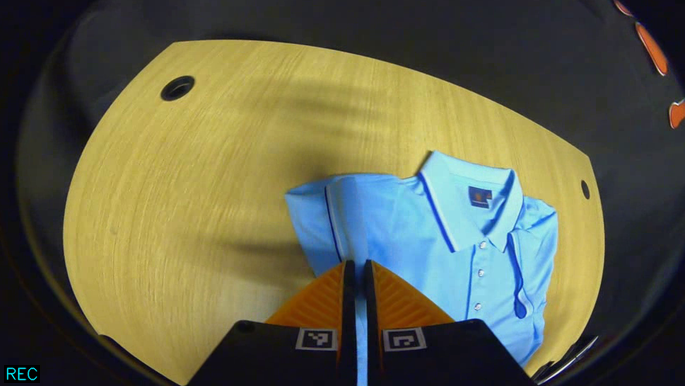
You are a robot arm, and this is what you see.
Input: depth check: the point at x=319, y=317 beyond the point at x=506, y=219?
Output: No
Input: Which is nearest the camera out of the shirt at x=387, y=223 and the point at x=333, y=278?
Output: point at x=333, y=278
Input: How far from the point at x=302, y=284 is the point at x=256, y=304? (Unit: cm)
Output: 4.9
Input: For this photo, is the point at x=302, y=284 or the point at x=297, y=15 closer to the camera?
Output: point at x=302, y=284
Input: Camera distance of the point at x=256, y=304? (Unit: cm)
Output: 17.3
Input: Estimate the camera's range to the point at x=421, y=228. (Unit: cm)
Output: 21.7
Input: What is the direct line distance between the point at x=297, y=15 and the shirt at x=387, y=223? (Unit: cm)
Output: 33.5
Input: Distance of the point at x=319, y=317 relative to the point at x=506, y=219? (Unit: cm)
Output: 26.4
